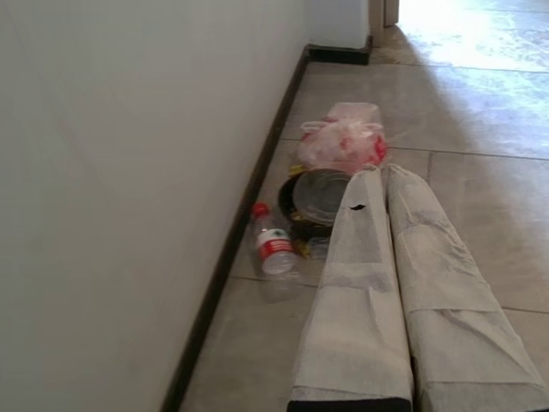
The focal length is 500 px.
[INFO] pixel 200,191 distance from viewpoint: 0.843 m
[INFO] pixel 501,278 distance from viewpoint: 0.878 m
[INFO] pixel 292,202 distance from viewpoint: 0.976 m
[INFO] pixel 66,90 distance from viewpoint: 0.515 m
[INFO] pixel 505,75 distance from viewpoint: 1.320 m
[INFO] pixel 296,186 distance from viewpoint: 0.998 m
